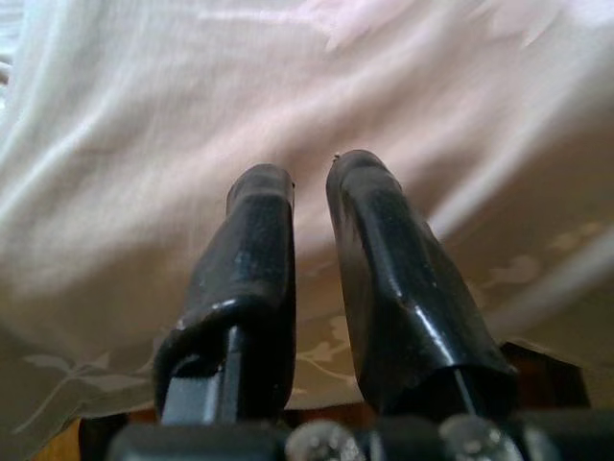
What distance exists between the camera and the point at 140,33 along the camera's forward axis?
142 millimetres

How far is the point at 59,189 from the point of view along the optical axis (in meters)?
0.135

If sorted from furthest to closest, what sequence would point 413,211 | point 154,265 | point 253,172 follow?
point 154,265 > point 253,172 > point 413,211

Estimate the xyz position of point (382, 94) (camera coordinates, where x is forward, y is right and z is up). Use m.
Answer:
(0.125, 0.024, 0.043)

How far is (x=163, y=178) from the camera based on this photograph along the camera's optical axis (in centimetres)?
13.1

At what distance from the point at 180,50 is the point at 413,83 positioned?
8.3 cm

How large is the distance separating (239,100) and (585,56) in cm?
10.5

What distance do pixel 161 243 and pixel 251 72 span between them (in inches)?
2.63

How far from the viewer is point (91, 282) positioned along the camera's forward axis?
0.136 meters

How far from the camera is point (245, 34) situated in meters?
0.138

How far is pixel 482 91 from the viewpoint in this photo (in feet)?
0.395

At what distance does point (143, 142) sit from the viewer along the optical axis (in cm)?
13.5

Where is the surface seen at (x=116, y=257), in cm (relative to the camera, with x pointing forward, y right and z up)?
(13.1, -6.5, -1.0)

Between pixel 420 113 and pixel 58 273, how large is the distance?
0.135m

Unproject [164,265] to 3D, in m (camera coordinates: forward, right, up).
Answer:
(0.133, -0.049, -0.013)

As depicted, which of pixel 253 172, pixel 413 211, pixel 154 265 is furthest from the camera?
pixel 154 265

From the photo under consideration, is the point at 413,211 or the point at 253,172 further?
the point at 253,172

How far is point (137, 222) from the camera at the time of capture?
0.129 metres

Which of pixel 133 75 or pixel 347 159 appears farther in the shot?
pixel 133 75

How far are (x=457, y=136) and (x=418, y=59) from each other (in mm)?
28

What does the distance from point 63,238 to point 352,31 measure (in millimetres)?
123

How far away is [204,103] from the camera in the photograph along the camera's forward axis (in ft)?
0.443
